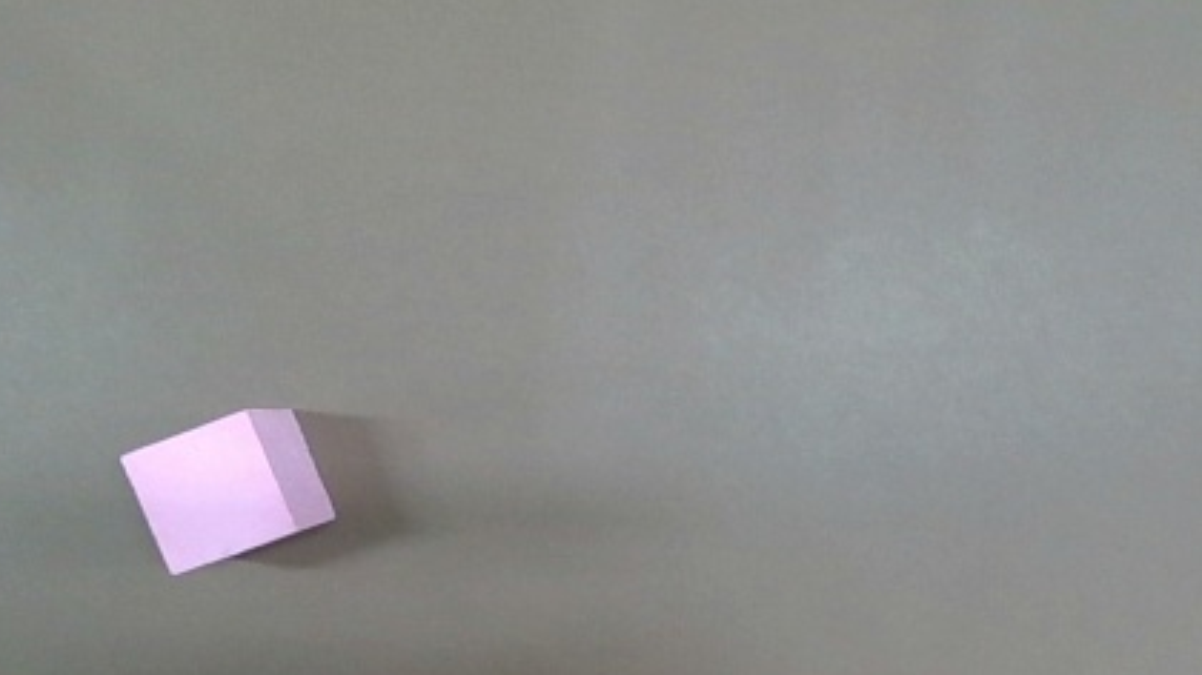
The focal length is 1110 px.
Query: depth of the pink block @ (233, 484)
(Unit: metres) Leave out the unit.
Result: 0.496
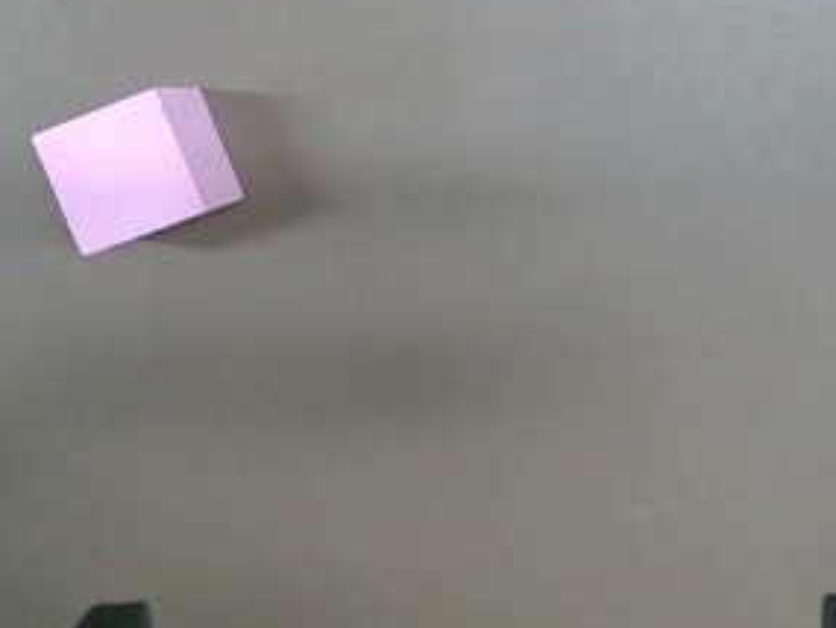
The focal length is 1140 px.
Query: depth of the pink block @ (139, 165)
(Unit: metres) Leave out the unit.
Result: 0.503
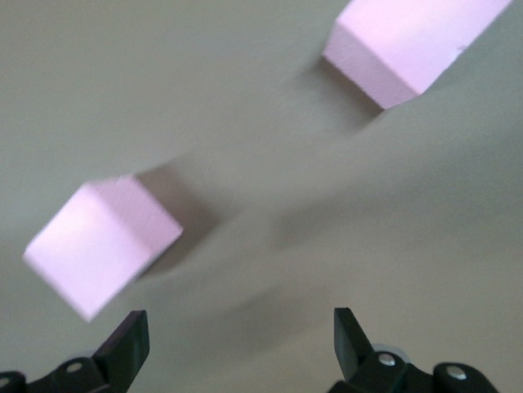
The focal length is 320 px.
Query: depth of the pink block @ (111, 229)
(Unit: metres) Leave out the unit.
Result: 0.190
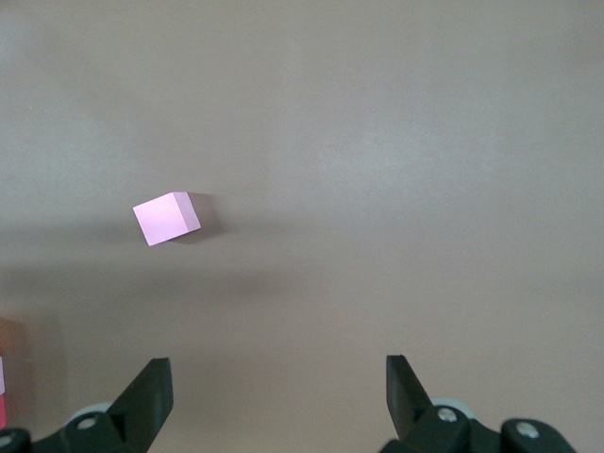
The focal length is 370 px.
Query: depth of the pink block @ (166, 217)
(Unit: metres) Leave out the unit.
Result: 0.503
